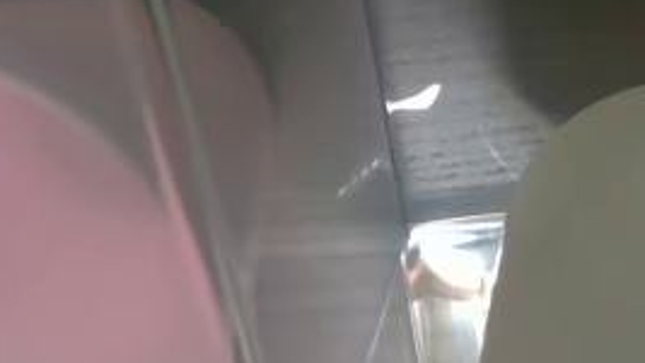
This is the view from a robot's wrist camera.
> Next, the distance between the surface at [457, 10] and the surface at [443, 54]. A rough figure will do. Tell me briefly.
Around 0.01 m, point to point.
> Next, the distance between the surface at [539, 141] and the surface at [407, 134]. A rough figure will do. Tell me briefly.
Around 0.03 m, point to point.
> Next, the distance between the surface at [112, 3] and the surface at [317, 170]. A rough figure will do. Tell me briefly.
Around 0.06 m, point to point.
